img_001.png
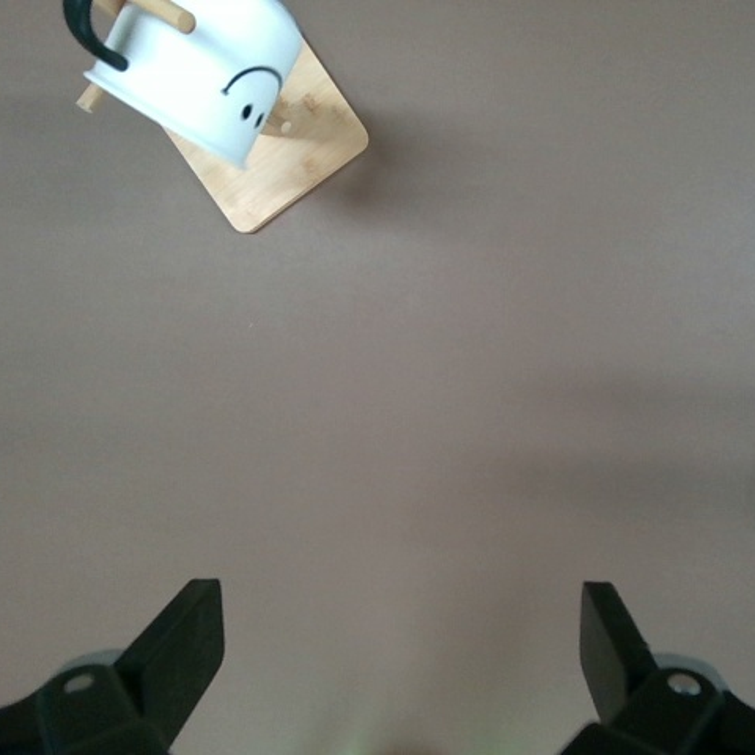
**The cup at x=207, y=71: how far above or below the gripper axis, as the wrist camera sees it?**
Up 8.3 inches

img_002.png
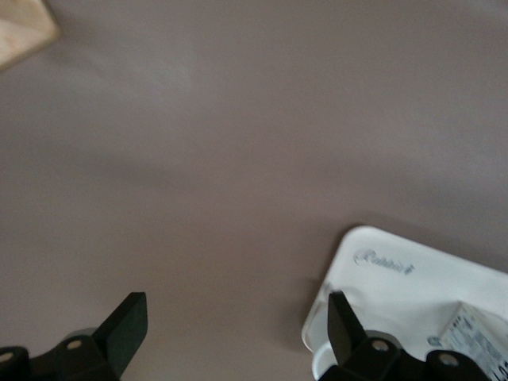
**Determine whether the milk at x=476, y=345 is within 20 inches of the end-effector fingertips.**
Yes

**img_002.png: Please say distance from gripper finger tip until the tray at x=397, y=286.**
14.7 inches

